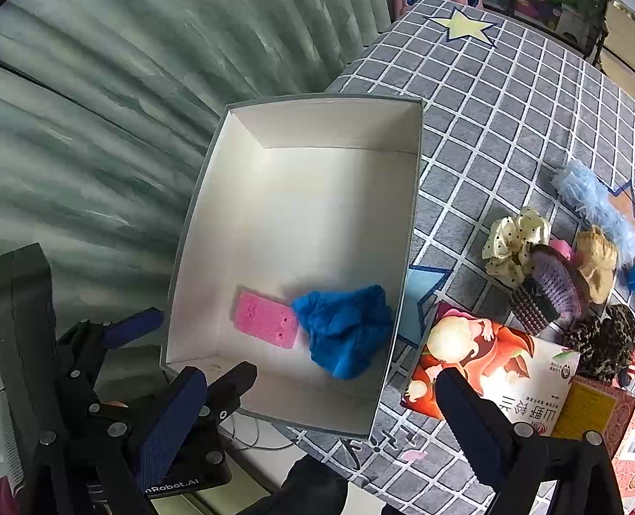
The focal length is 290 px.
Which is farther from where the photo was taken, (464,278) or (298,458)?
(298,458)

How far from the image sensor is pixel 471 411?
74 millimetres

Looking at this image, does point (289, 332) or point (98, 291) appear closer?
point (289, 332)

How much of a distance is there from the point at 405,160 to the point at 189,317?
11.18 inches

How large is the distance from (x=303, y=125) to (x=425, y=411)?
299 millimetres

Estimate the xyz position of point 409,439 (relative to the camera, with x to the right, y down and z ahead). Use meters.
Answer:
(0.093, 0.180, 0.232)

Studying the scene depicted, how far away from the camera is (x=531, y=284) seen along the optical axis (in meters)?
0.179

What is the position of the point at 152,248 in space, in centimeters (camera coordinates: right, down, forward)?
(-41.4, -3.1, 63.4)

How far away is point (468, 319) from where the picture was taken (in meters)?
0.194

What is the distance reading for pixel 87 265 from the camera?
1.553 ft

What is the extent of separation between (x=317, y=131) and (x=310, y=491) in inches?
19.40

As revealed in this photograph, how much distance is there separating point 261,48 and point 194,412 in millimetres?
797

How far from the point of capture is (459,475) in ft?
0.672

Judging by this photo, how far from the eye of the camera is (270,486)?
73.0 cm

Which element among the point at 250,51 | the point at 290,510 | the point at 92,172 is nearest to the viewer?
the point at 290,510

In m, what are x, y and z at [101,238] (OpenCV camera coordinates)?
(-0.465, -0.056, 0.486)

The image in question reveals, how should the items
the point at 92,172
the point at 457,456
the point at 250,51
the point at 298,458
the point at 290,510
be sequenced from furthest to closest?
the point at 298,458 > the point at 250,51 > the point at 92,172 > the point at 290,510 > the point at 457,456

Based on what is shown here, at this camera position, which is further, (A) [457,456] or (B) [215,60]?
(B) [215,60]

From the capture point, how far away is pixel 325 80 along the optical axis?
86.6 centimetres

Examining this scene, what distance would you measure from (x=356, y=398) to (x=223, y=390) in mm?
163

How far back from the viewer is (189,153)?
24.18 inches

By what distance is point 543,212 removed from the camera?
23.8 cm

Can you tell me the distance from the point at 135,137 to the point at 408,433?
2.241ft
